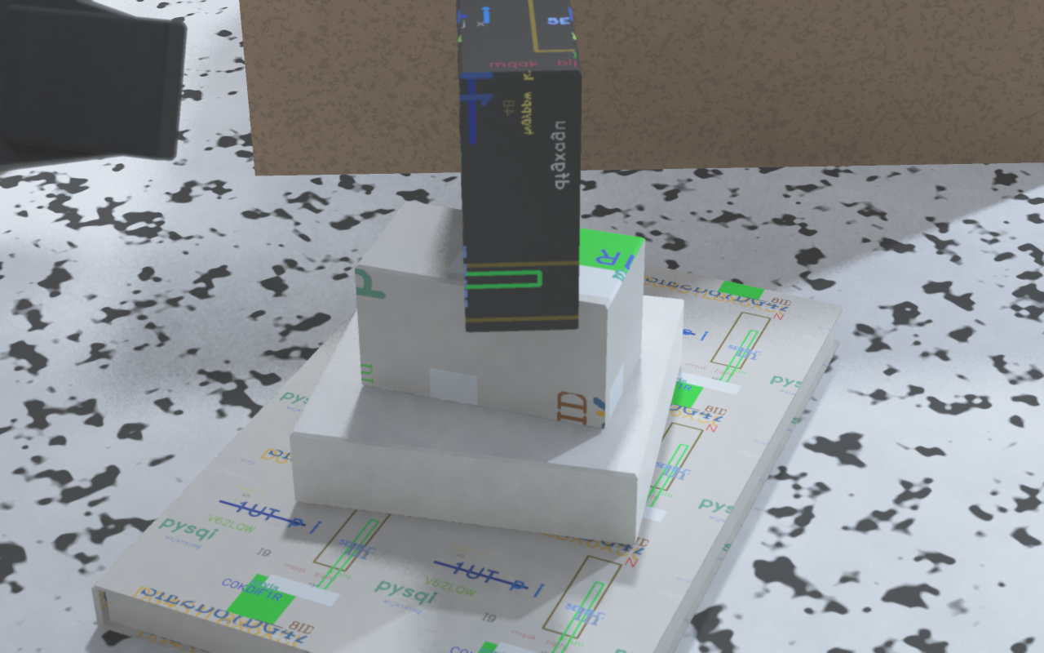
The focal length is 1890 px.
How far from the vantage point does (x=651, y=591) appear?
455 millimetres

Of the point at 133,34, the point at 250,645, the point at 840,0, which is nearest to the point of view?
the point at 133,34

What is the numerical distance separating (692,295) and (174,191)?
19.5 cm

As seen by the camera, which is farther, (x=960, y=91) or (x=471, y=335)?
(x=960, y=91)

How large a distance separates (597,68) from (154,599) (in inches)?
10.64

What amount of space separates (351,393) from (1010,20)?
0.937ft

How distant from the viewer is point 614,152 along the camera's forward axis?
2.173 ft

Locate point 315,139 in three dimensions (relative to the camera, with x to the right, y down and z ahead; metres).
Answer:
(-0.072, -0.065, 0.656)

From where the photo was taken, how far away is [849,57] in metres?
0.645

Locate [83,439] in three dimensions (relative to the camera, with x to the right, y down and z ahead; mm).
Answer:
(-124, 32, 532)

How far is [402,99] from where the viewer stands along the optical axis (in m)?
0.649

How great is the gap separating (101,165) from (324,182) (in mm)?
82

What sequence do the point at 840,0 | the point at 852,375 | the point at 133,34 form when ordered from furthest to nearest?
the point at 840,0, the point at 852,375, the point at 133,34

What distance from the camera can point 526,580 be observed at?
45.9 cm

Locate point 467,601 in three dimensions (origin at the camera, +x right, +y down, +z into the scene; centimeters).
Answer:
(-1.3, 6.6, 45.3)

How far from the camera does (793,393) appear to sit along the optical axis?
525 mm

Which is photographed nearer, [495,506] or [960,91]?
[495,506]

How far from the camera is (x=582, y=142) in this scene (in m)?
0.660

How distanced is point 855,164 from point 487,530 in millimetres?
255

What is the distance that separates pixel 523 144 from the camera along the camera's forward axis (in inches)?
16.41

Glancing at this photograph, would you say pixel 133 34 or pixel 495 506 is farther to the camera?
pixel 495 506

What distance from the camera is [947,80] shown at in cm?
65.1
